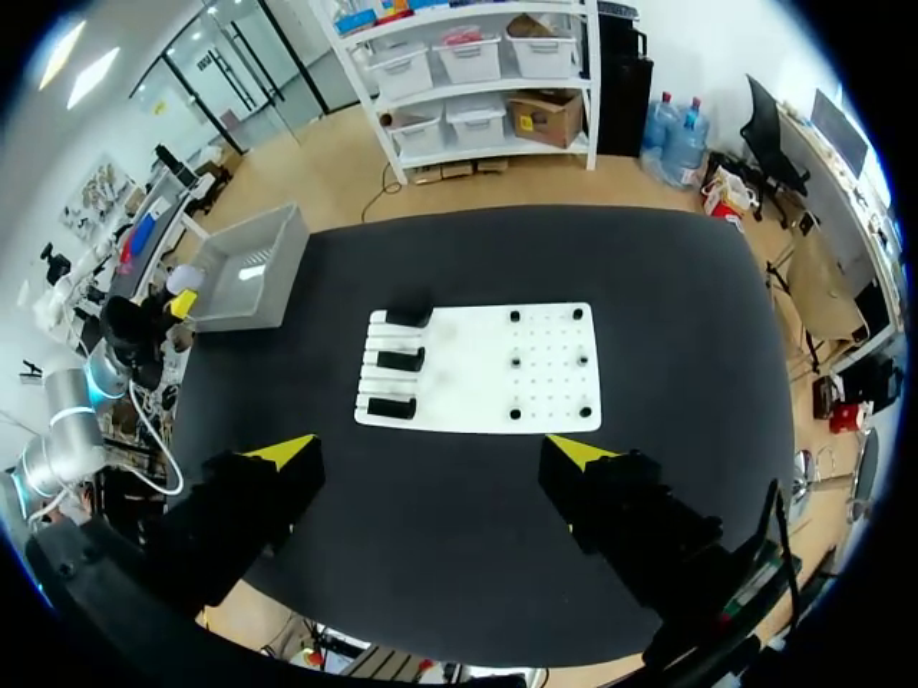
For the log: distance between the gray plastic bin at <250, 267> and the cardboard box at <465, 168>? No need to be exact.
143 cm.

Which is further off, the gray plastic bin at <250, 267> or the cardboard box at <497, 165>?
The cardboard box.

